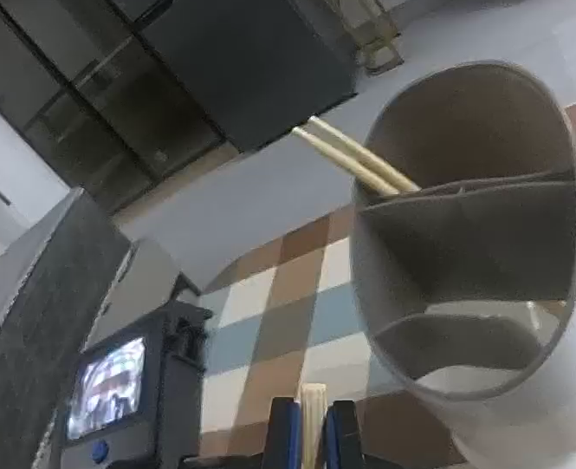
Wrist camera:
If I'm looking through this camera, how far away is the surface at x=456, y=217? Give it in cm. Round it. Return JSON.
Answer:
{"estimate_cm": 21}
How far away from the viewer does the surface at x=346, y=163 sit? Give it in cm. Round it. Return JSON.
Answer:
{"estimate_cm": 24}
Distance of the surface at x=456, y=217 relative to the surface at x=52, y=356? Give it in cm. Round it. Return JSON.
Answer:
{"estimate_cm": 91}
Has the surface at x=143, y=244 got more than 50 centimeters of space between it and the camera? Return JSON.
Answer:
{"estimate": true}
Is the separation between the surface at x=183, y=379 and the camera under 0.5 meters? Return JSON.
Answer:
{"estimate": true}
